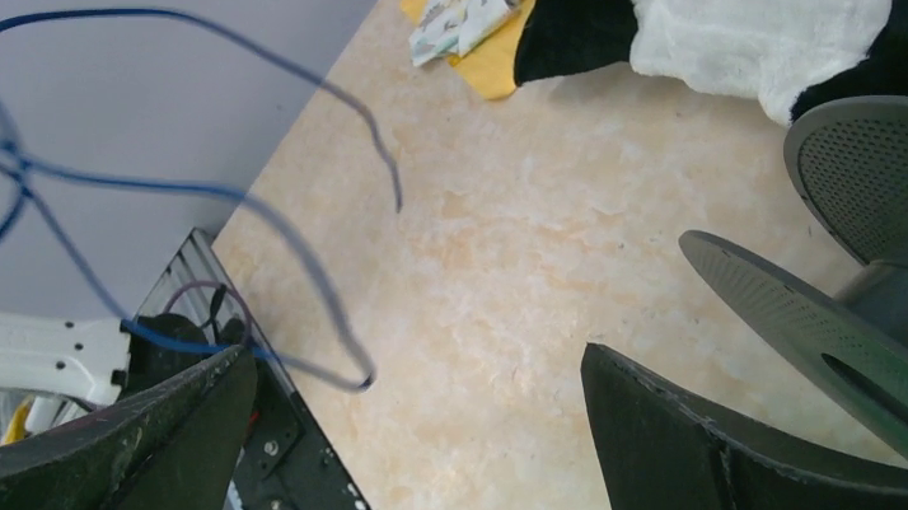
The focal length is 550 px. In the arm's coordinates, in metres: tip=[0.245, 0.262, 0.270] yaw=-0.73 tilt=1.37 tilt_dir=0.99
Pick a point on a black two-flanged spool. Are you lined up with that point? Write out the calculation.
Black two-flanged spool: at (875, 340)
Where the gripper would land, going straight down: (661, 462)
Offset right in the picture ~ 0.103 m
Offset up in the picture ~ 0.001 m
Picture right, in the arm's axes = (cos(yaw), sin(yaw)) = (cos(-0.73), sin(-0.73)) = (0.745, -0.667)
Picture up, in the arm's axes = (-sin(yaw), cos(yaw)) = (0.667, 0.745)
Move = offset right * picture right + offset up * picture up = 0.103 * (0.745, -0.667) + 0.001 * (0.667, 0.745) = (0.077, -0.068) m
Goal = tip + move = (0.245, 0.262) + (0.077, -0.068) = (0.322, 0.194) m
Length of the move = sqrt(0.077**2 + (-0.068)**2) = 0.103 m
Lined up (within 0.02 m)? 0.103 >= 0.02, so no
